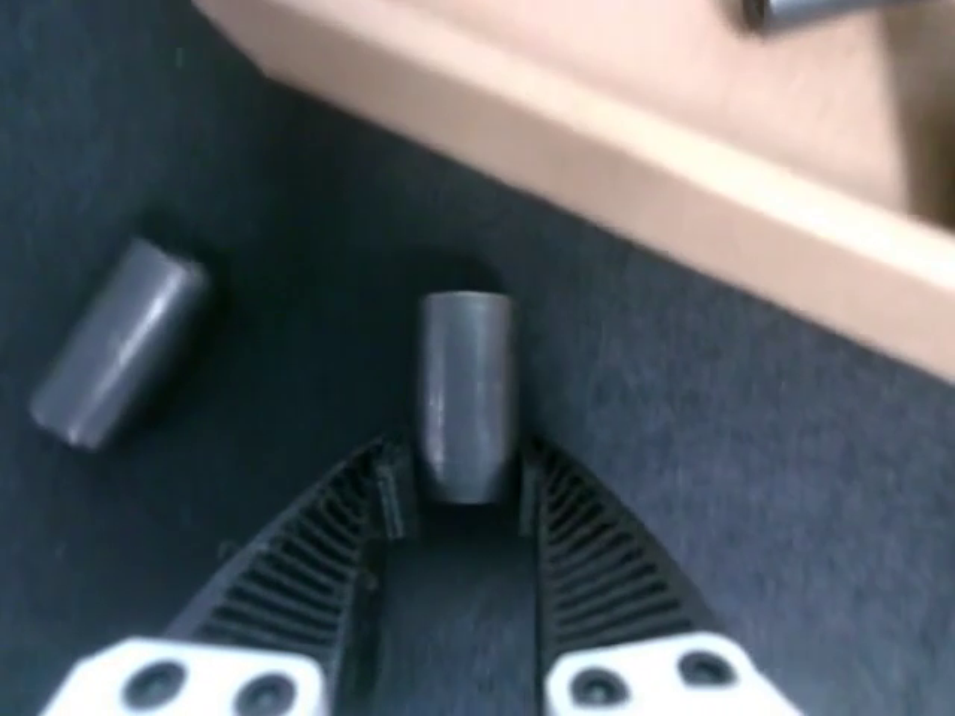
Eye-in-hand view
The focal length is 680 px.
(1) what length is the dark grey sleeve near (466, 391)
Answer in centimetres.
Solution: 3.8 cm
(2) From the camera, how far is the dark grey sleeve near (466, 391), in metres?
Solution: 0.121 m
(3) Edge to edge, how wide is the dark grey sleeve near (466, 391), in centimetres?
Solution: 1.9 cm
